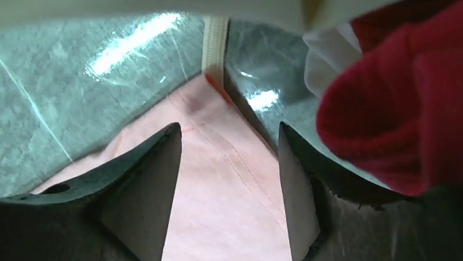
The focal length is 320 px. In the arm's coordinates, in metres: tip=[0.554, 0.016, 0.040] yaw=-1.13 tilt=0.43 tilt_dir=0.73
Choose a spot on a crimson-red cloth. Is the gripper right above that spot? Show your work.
Crimson-red cloth: pixel (409, 114)
Spot straight below the gripper: (234, 110)
Error right in the image ≈ 0.053 m
Error up in the image ≈ 0.045 m
Image right, in the arm's axes = (cos(yaw), sin(yaw)) = (cos(-1.13), sin(-1.13)) = (0.427, -0.904)
Image up, in the arm's axes = (-sin(yaw), cos(yaw)) = (0.904, 0.427)
Move = error right · image right + error up · image up = 0.053 · (0.427, -0.904) + 0.045 · (0.904, 0.427) = (0.063, -0.029) m
New position = tip + move = (0.554, 0.016) + (0.063, -0.029) = (0.617, -0.013) m
Length of the move = √(0.063² + (-0.029)²) = 0.069 m
Lined up (within 0.02 m)? 0.069 ≥ 0.02, so no
